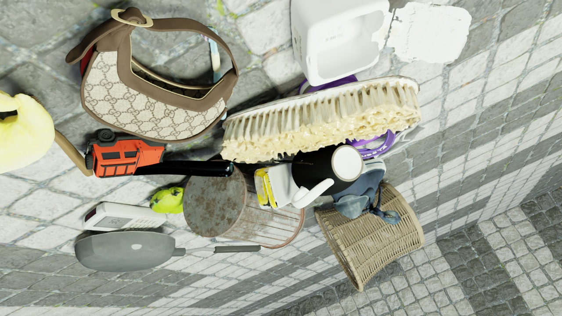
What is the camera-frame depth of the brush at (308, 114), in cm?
52.9
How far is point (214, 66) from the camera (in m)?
0.471
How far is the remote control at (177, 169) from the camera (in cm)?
58.1
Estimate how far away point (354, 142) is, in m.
0.597
